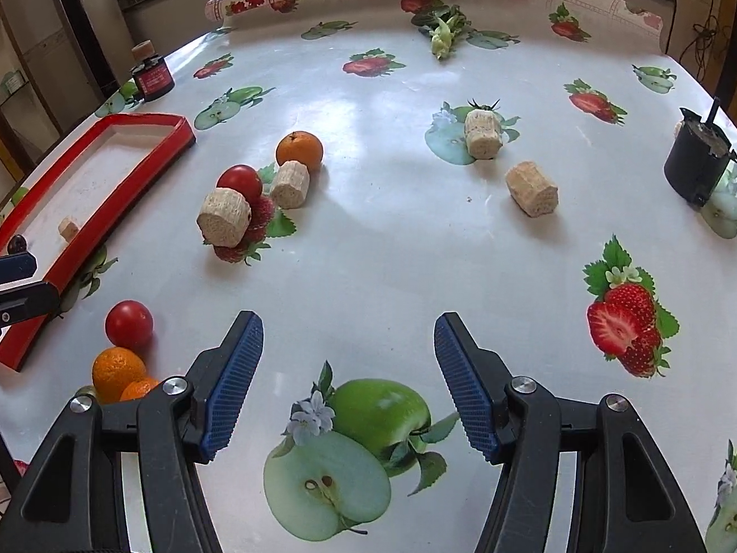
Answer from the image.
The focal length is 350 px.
viewer distance to the green fruit near (329, 486) (cm):
13
farthest of the small orange near (301, 147) and the beige chunk near (224, 218):
small orange
